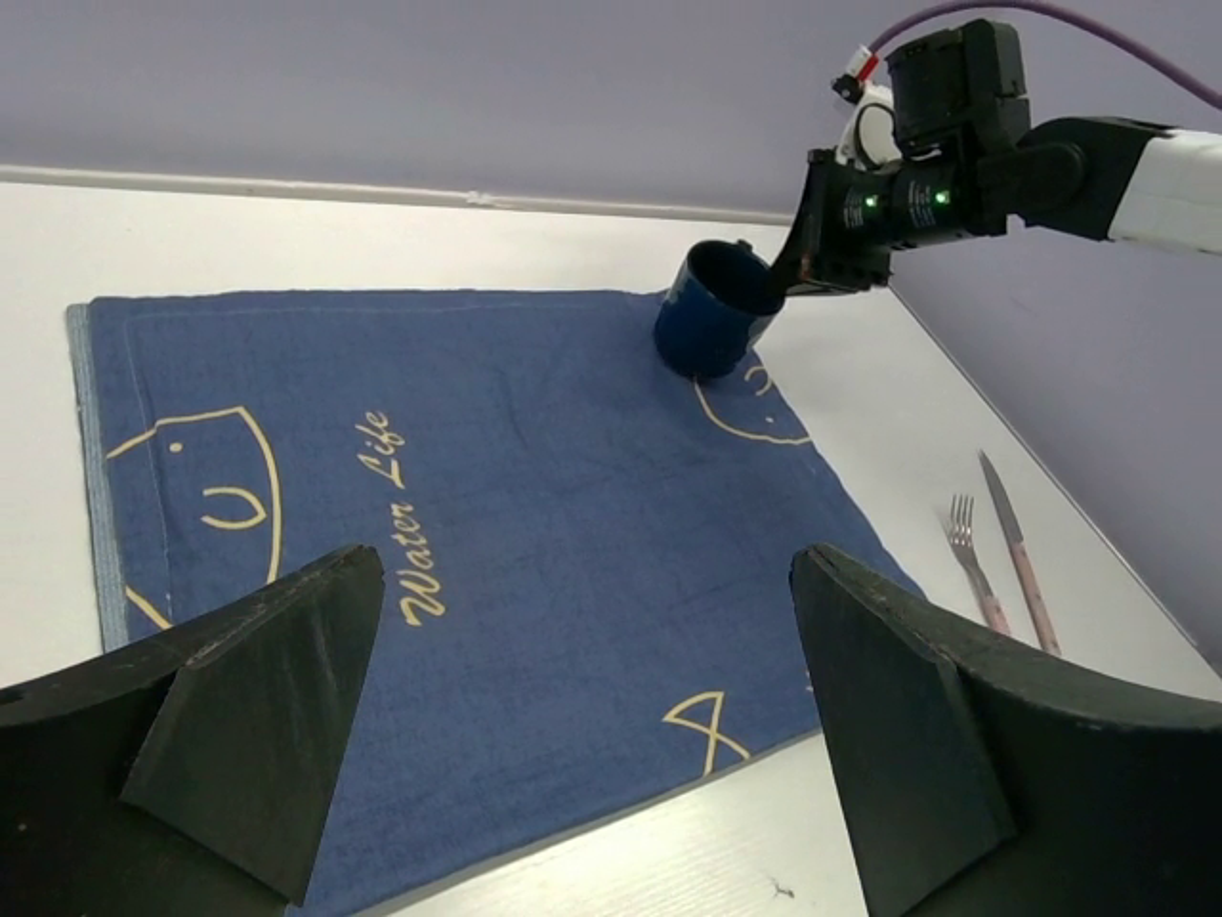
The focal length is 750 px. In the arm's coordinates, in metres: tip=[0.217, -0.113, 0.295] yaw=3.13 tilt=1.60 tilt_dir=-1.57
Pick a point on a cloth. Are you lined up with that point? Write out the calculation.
Cloth: pixel (587, 520)
Spot straight below the gripper: (405, 876)
Error right in the image ≈ 0.084 m
Error up in the image ≈ 0.231 m
Image right, in the arm's axes = (cos(yaw), sin(yaw)) = (cos(3.13), sin(3.13)) = (-1.000, 0.012)
Image up, in the arm's axes = (-sin(yaw), cos(yaw)) = (-0.012, -1.000)
Move = error right · image right + error up · image up = 0.084 · (-1.000, 0.012) + 0.231 · (-0.012, -1.000) = (-0.087, -0.230) m
New position = tip + move = (0.217, -0.113) + (-0.087, -0.230) = (0.130, -0.343) m
Length of the move = √((-0.087)² + (-0.230)²) = 0.246 m
Lined up (within 0.02 m)? 0.246 ≥ 0.02, so no
